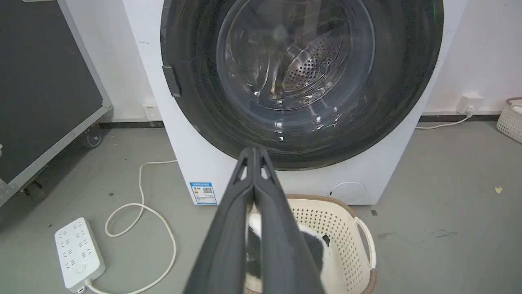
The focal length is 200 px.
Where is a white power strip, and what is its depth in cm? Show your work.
Pixel: (82, 263)
Edges: (60, 263), (98, 248)
Size in pixels = √((98 - 60)² + (263 - 248)²) = 41 px
Actual size ≈ 11.2 cm
Distance = focal length · actual size / size in pixels = 200 · 11.2 / 41 = 54.6 cm
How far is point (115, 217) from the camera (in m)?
0.692
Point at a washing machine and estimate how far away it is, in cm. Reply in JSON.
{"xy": [296, 76], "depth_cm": 44.7}
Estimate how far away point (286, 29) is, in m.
0.386
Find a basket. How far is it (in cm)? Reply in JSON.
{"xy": [321, 212], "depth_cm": 55.0}
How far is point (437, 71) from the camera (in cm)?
38.2
